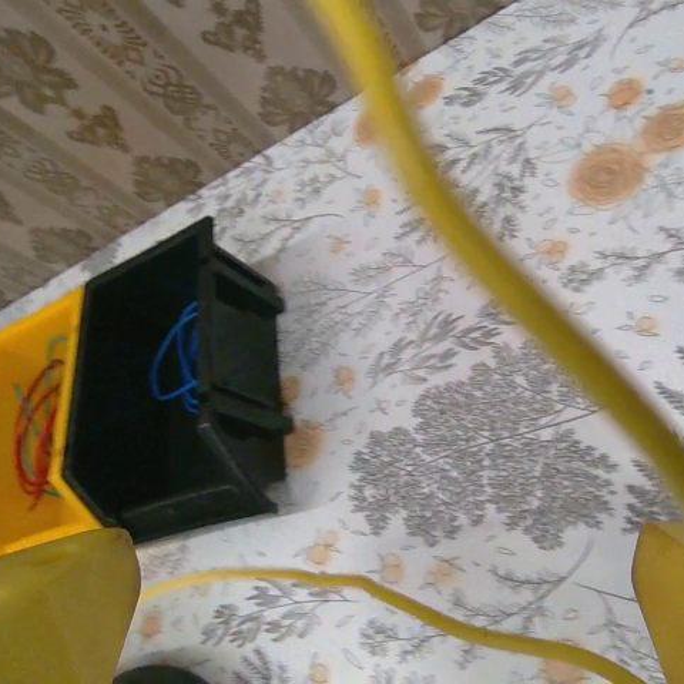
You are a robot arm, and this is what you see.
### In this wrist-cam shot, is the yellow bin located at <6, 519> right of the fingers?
no

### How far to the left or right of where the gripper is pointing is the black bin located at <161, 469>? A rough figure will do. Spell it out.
left six inches

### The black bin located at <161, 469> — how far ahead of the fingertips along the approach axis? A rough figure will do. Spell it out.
ten inches

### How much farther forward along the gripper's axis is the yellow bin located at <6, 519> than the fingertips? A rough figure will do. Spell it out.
ten inches

